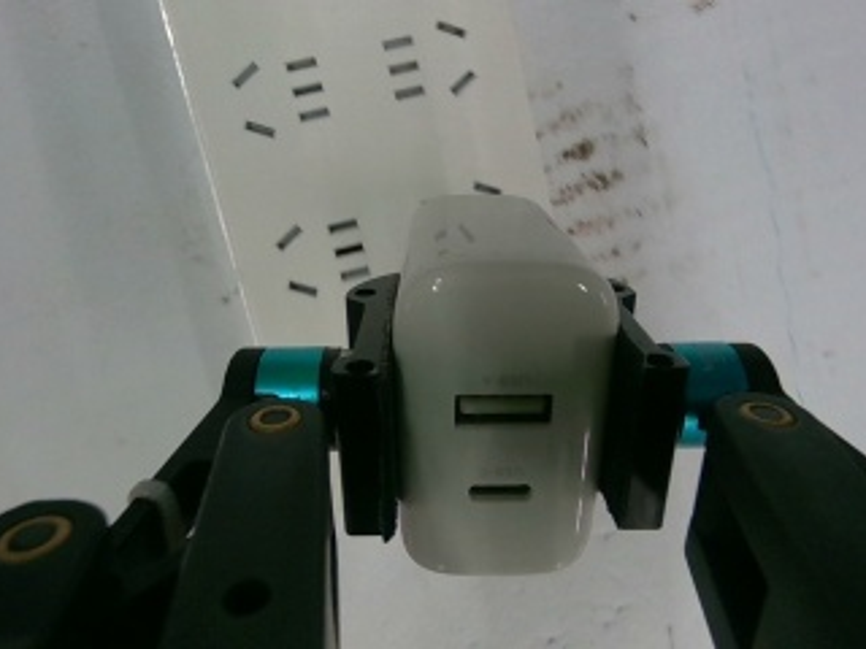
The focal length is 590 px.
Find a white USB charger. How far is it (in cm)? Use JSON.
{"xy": [504, 393], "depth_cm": 8.7}
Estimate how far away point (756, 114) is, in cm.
18.9
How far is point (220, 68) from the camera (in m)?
0.15
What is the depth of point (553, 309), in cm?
8.4
